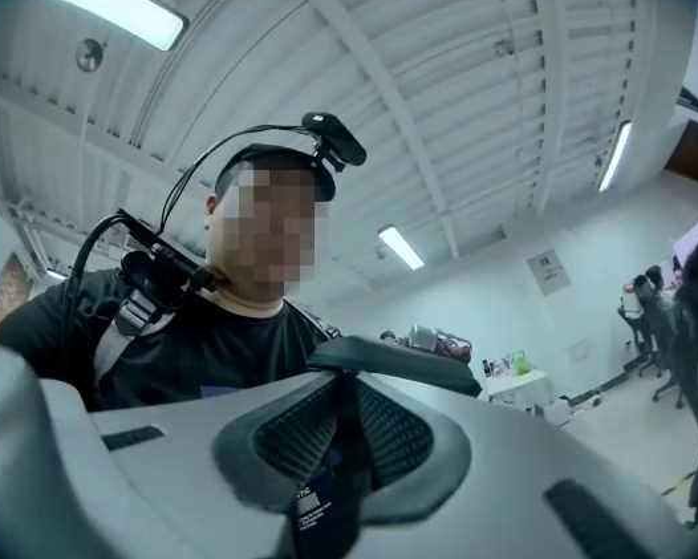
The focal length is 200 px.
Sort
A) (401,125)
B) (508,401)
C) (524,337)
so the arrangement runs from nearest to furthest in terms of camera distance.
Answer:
1. (401,125)
2. (508,401)
3. (524,337)

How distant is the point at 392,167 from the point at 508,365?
264.0 cm

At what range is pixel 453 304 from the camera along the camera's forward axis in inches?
120.53

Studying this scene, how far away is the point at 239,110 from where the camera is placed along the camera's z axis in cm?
106.9

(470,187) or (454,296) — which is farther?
(454,296)

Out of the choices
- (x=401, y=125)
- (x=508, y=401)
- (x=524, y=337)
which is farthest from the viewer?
(x=524, y=337)

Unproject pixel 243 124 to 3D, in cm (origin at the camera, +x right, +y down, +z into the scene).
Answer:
(-79.0, -116.7, 116.9)

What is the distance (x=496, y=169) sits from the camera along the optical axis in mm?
1835

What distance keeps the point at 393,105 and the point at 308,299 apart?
3.955m

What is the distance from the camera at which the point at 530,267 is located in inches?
94.54

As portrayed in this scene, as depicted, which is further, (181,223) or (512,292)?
(512,292)

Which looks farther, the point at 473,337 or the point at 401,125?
the point at 473,337

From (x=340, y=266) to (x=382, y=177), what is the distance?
1.705m

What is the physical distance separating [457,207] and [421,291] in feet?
5.555

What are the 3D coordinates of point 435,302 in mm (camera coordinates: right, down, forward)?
(1481, 386, 3252)

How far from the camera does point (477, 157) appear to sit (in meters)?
1.691

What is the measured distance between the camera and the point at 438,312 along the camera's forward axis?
3166mm

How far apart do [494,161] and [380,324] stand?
3.104 metres

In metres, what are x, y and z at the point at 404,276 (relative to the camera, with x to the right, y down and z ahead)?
(1.057, -0.051, 3.767)

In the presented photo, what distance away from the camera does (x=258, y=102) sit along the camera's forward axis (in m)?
1.055

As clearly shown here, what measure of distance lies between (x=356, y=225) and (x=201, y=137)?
1887mm

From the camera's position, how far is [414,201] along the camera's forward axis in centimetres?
222.6

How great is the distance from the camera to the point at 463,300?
297.4 centimetres
